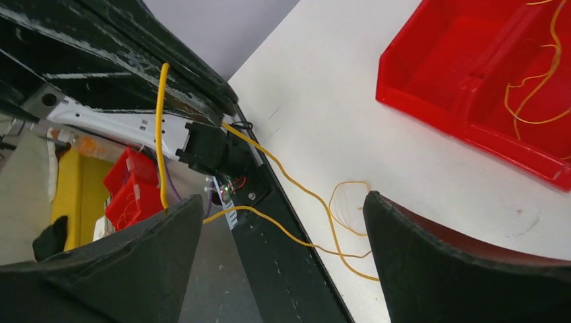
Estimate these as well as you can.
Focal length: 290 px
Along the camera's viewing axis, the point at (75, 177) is 2525 millimeters out.
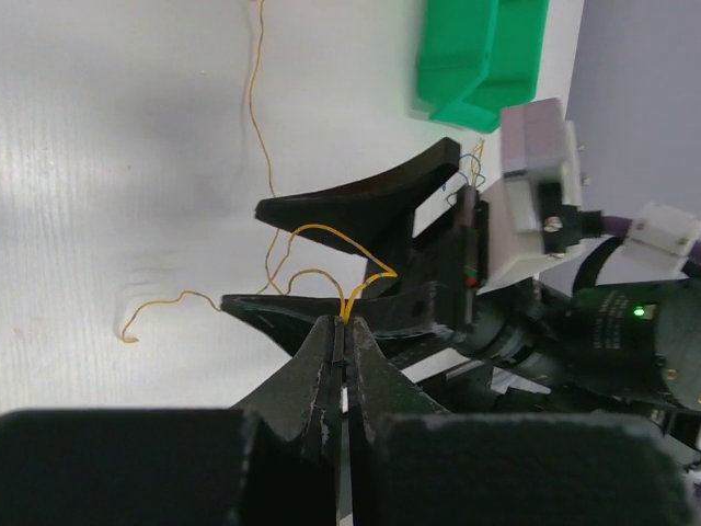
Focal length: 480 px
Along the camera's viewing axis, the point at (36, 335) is 274 millimeters out.
